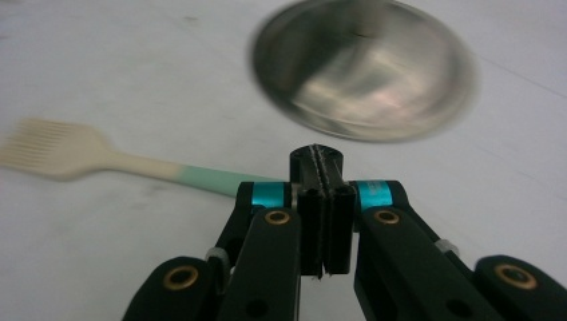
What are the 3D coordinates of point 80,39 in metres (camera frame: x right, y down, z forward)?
(-0.146, -0.087, 0.208)

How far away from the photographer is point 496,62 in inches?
7.63

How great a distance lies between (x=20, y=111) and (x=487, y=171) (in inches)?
10.30

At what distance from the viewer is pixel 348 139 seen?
0.517ft

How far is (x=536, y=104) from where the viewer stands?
0.172 m

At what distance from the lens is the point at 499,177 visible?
0.476 ft

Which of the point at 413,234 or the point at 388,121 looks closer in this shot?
the point at 413,234

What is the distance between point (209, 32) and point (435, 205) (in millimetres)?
186

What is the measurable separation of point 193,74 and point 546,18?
26.7 centimetres

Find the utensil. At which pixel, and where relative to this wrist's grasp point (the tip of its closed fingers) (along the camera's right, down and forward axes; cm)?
[80, 153], offset (-11.6, -1.0, 4.1)

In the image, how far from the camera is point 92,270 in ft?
0.397

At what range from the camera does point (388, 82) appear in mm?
171

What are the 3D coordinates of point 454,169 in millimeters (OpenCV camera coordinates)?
(87, 5, 148)

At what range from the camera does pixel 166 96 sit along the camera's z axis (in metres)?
0.176

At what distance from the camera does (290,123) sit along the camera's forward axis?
164mm

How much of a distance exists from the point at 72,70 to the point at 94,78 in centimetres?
1.9

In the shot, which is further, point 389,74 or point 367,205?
point 389,74

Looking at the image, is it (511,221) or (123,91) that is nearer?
(511,221)
